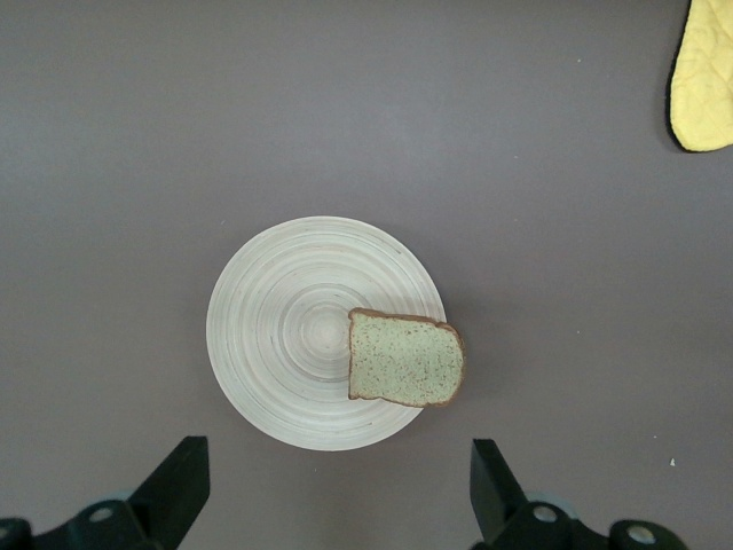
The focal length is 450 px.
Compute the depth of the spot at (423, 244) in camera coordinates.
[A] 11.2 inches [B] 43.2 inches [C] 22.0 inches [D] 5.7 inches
[C]
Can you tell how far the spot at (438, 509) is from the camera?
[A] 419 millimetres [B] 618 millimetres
[B]
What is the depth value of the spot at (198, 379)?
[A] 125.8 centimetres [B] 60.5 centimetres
[B]
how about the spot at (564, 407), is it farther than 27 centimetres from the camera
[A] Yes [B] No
[A]
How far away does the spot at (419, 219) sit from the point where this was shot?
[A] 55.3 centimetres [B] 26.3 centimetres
[A]
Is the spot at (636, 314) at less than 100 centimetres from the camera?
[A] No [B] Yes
[B]
